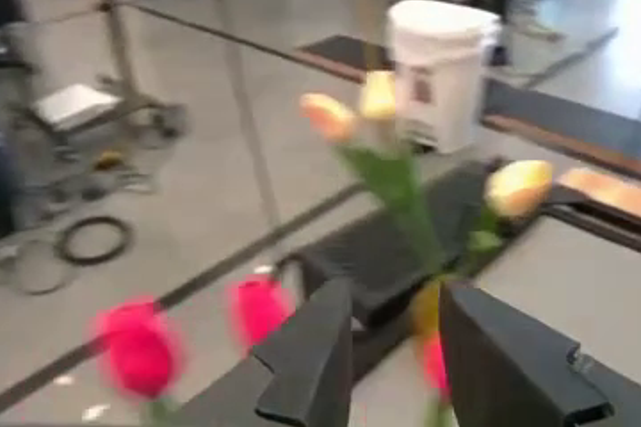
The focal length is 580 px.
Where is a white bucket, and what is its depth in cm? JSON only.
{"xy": [444, 68], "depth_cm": 241.5}
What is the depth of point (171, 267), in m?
2.101
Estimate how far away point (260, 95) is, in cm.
335.4
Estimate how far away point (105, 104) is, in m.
2.829
